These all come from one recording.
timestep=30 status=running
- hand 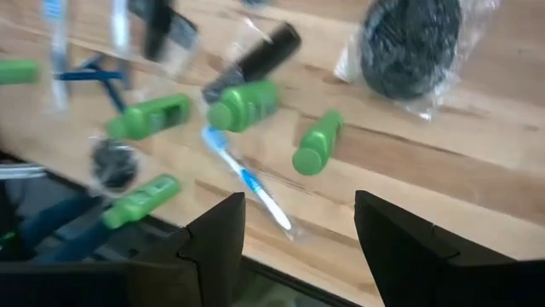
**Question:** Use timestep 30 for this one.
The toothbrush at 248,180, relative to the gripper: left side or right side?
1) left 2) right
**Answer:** 1

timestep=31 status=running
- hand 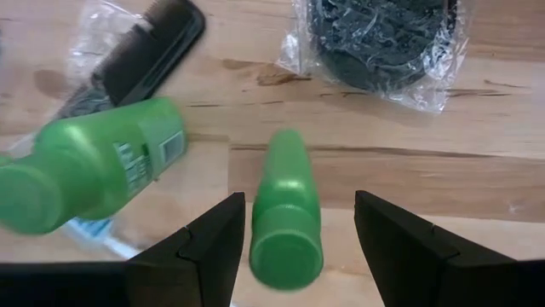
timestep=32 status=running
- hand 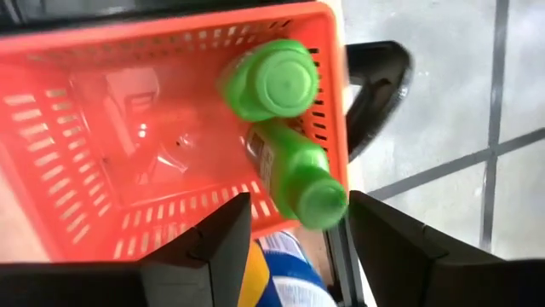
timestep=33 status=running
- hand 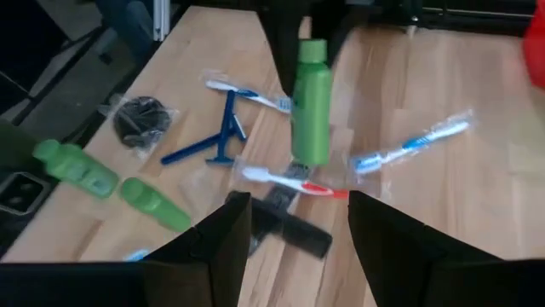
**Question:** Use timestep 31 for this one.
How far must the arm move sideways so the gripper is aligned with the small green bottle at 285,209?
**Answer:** left: 0.8 cm

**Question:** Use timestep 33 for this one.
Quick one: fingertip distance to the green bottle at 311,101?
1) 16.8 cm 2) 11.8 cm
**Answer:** 2

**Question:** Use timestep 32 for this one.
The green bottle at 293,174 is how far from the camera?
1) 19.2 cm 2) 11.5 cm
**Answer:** 2

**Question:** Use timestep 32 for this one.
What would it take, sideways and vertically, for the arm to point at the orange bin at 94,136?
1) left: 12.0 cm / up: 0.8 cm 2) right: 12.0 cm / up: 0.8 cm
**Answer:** 1

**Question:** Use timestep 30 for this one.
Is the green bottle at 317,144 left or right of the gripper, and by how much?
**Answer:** right: 1.9 cm

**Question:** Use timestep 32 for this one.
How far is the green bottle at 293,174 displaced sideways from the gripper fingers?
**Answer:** left: 0.4 cm

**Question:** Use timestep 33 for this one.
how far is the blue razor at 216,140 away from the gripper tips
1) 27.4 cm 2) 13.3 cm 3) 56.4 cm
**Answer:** 1

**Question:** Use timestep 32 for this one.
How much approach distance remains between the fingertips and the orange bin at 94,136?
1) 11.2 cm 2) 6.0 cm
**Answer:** 2

